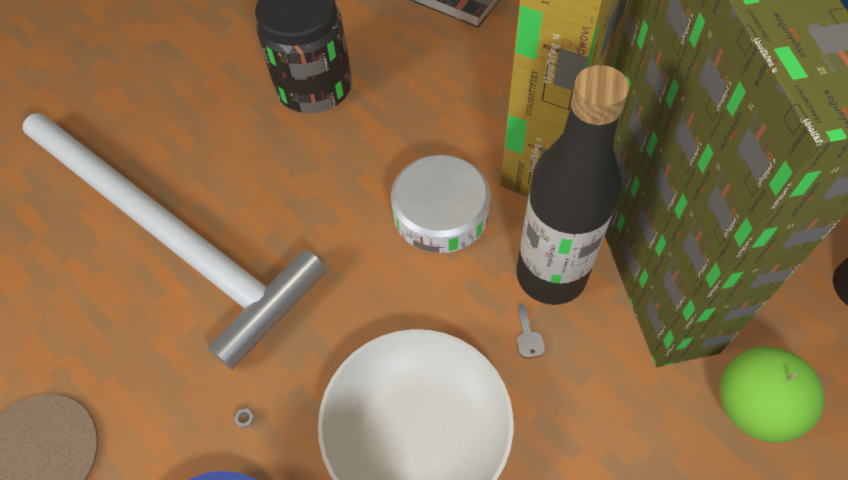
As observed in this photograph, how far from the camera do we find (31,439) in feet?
1.784

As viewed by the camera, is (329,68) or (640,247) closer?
(640,247)

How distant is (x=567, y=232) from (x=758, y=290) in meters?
0.126

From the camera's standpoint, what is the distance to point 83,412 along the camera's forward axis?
55.3cm

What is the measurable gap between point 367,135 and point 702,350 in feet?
1.158

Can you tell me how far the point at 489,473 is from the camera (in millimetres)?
504

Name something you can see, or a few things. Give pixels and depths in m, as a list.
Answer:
- can (440, 203): 0.602 m
- bottle (573, 192): 0.459 m

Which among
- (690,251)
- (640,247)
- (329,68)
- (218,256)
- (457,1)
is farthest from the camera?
(457,1)

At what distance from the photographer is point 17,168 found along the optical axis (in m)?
0.678

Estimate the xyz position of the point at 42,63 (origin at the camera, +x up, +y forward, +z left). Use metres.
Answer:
(0.184, 0.746, 0.398)

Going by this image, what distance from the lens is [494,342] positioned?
0.575m

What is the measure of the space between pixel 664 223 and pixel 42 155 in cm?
57.0

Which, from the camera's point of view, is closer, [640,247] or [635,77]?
[635,77]

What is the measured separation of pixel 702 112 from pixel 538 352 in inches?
9.29

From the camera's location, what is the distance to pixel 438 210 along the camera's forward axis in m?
0.598

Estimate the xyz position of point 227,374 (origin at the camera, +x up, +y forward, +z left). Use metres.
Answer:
(-0.107, 0.569, 0.156)

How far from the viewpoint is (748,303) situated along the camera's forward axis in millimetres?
475

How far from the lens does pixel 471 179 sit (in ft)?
2.011
